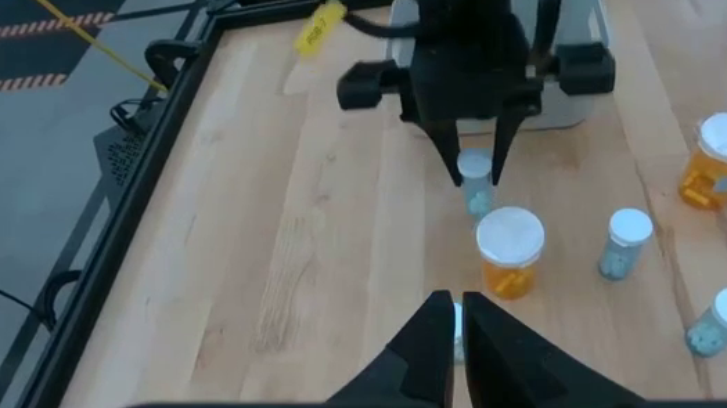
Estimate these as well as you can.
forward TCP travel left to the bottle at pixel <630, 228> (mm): 181
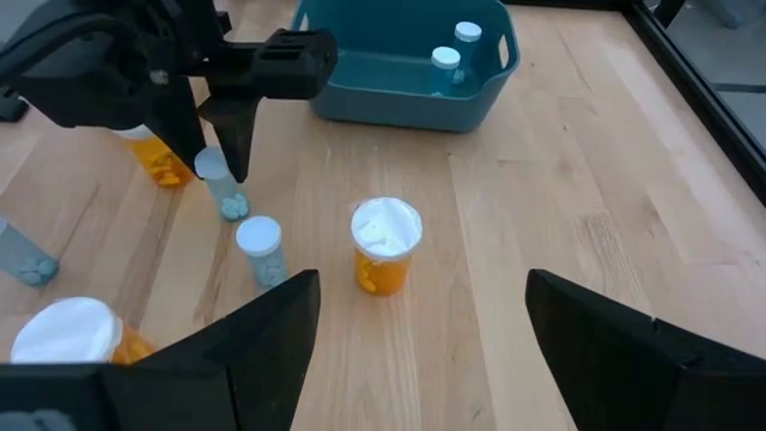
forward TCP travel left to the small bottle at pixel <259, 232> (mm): 123
